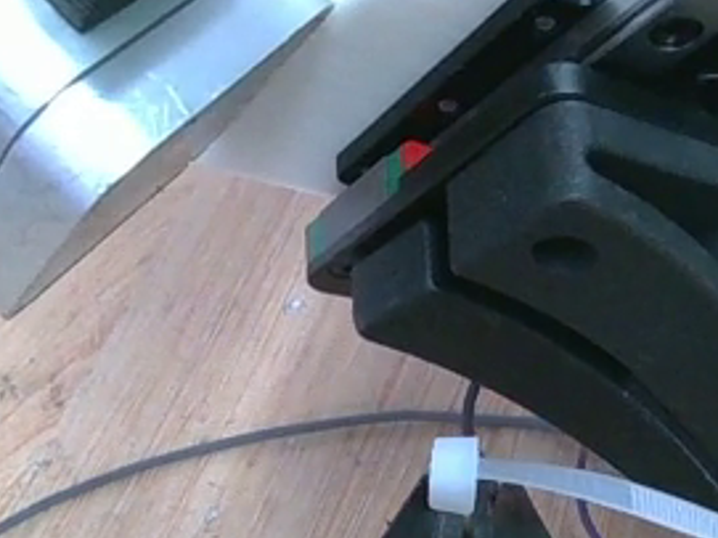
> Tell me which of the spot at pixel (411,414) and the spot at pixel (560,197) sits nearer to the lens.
spot at pixel (560,197)
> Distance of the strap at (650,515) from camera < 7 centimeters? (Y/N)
N
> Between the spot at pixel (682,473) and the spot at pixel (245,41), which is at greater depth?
spot at pixel (682,473)
